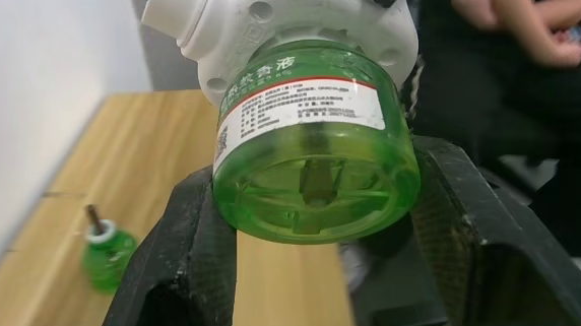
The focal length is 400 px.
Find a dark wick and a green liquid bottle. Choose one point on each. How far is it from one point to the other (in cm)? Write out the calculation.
Dark wick: pixel (94, 213), depth ≈ 30.9 cm
Green liquid bottle: pixel (329, 98), depth ≈ 7.3 cm
Gap in the image plane ≈ 17.1 cm
Depth gap = 30.9 - 7.3 = 23.6 cm
Straight-line distance = sqrt(gap in the image plane^2 + depth gap^2) = sqrt(17.1^2 + 23.6^2) = 29.1 cm
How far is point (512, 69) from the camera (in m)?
0.90
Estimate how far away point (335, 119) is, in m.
0.07
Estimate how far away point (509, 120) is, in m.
0.92
